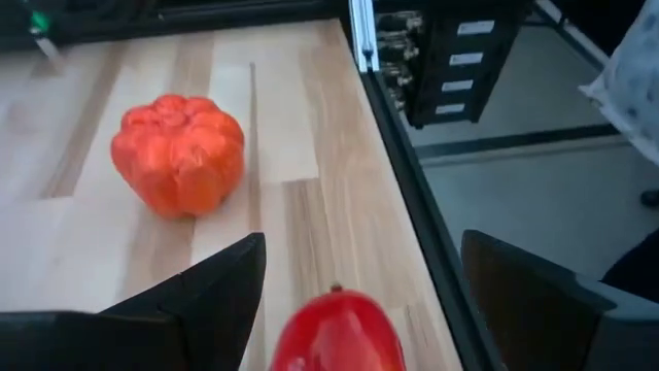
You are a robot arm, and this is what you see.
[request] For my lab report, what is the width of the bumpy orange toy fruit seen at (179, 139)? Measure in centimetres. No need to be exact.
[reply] 8
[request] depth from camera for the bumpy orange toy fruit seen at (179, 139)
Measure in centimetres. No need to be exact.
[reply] 19
